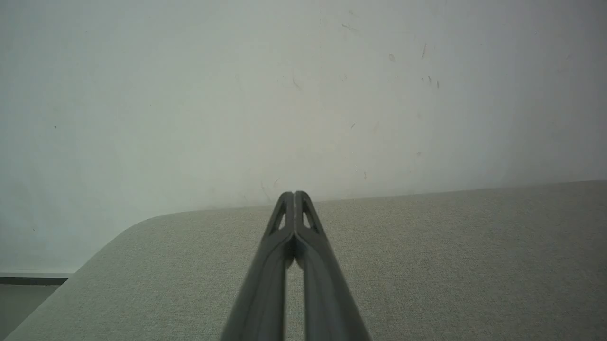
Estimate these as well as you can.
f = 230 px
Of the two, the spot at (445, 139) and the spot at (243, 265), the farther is the spot at (445, 139).
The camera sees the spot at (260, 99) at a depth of 50.1 cm.
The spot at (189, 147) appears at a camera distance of 55.1 cm.
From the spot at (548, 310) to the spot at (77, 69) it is 83.8 cm.
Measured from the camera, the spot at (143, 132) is 53.6 cm away.
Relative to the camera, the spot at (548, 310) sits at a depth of 19.7 cm.
